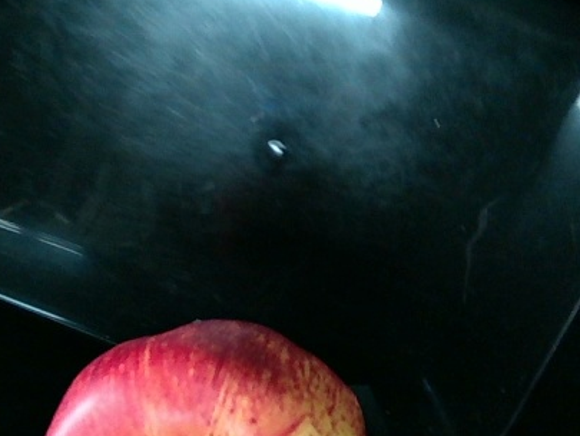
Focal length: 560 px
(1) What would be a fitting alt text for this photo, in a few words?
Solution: Red and yellow fruit against a dark, shiny surface
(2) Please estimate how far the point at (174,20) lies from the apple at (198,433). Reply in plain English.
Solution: That's roughly 6.6 in.
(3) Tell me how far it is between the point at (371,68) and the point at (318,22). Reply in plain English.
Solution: 1.1 in or so.
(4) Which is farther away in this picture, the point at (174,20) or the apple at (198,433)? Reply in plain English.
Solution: My answer is the point at (174,20).
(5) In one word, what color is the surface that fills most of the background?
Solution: Black
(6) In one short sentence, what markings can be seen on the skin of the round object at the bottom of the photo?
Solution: Its red skin has yellow-orange streaks and small speckles.
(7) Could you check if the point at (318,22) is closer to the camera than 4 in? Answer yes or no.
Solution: no
